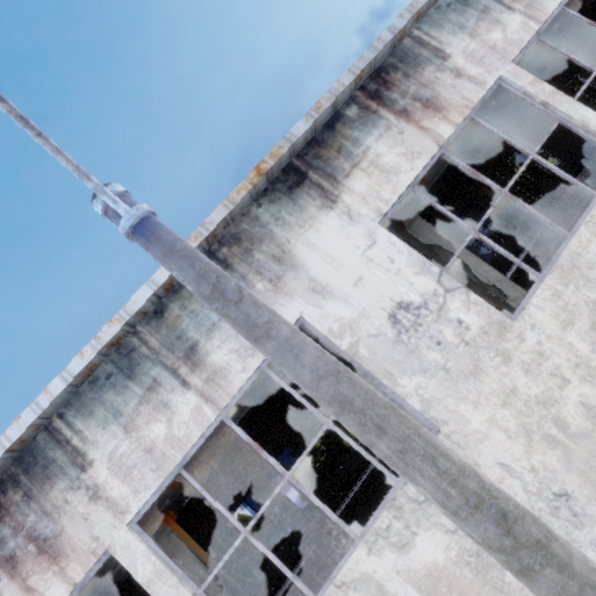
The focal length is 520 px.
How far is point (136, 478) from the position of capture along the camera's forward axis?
7.88m

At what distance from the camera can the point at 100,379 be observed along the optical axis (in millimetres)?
8251

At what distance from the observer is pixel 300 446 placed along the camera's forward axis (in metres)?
33.0

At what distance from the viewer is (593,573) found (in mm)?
3115

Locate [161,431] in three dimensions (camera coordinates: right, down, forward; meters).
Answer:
(-1.96, 1.87, 8.01)

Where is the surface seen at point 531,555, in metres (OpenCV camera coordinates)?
(1.35, 1.46, 3.13)

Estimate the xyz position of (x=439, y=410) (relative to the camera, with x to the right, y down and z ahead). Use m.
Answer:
(2.08, 1.58, 7.77)

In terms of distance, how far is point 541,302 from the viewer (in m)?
8.00

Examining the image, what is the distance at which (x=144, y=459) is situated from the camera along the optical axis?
7.93 metres

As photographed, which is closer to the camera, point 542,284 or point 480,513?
point 480,513

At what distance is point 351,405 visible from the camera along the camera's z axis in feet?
11.2

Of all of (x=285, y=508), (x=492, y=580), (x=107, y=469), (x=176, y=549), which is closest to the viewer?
(x=492, y=580)

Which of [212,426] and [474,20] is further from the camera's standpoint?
[474,20]

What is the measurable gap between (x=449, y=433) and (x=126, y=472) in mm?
4626

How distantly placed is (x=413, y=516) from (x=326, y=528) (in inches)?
678

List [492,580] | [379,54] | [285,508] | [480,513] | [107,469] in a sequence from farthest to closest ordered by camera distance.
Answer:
[285,508] > [379,54] > [107,469] > [492,580] > [480,513]

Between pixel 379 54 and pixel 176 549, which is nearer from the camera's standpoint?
pixel 379 54

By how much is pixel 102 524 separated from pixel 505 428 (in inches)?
228

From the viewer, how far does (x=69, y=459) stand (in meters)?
8.01

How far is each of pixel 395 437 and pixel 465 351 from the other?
4970 millimetres

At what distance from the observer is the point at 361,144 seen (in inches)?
348

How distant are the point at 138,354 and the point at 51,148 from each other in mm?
4953

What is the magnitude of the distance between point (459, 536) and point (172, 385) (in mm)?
4540
